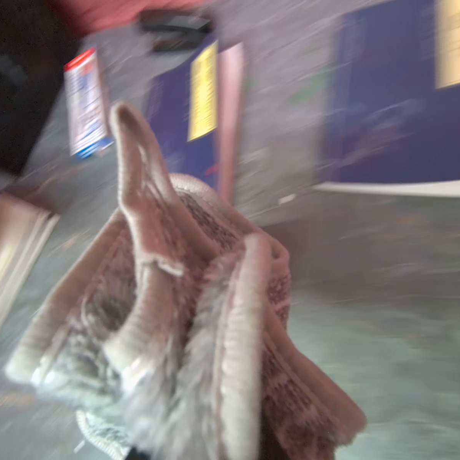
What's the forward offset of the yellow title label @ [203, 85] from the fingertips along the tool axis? 280 millimetres
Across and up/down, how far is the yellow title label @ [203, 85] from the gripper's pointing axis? left 8 millimetres, then up 91 millimetres
